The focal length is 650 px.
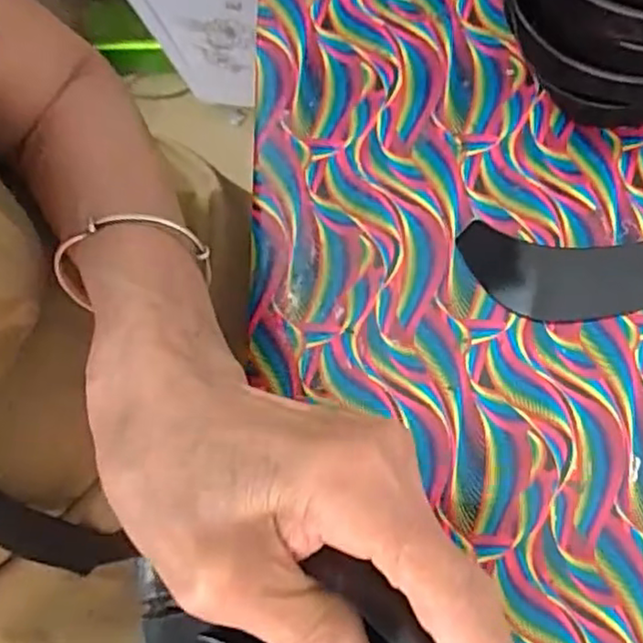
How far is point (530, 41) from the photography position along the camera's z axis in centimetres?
28.1

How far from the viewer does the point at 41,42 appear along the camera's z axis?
0.322m

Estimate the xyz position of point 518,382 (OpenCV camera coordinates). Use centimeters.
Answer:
(9.6, 2.9, 30.1)

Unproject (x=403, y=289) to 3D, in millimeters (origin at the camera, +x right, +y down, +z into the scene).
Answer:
(43, -16, 323)

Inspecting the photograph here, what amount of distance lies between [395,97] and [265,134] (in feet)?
0.236

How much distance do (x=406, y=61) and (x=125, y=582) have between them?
13.82 inches

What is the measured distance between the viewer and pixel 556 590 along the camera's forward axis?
27.7cm

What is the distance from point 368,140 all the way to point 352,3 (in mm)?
85

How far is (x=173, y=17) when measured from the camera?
0.949 metres

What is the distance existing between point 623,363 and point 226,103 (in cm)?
98.7

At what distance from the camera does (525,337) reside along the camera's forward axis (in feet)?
1.001

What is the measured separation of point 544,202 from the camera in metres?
0.319

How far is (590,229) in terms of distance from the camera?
0.310 meters

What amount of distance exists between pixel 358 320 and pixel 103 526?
199 millimetres

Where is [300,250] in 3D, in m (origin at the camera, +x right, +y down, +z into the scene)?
(-0.007, -0.036, 0.338)

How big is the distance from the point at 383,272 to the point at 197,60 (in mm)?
841

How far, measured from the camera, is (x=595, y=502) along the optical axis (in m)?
0.281

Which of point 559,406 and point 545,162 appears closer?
point 559,406

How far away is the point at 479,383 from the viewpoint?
0.306m
